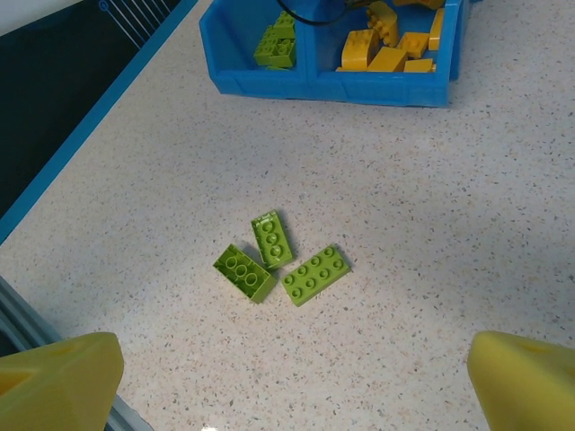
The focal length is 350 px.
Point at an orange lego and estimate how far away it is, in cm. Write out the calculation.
Pixel: (414, 42)
Endpoints: (399, 42), (427, 47)
Span in the image = √((427 - 399)² + (47 - 42)²) = 28 px
Real span ≈ 3.6 cm
Depth = focal length · real span / span in the image = 350 · 3.6 / 28 = 45.0 cm
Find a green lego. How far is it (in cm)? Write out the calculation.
Pixel: (326, 267)
Endpoints: (288, 294), (342, 256)
Span in the image = √((342 - 288)² + (294 - 256)²) = 66 px
Real span ≈ 6.3 cm
Depth = focal length · real span / span in the image = 350 · 6.3 / 66 = 33.4 cm
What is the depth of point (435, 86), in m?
0.34
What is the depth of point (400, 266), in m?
0.33
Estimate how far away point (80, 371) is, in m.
0.08
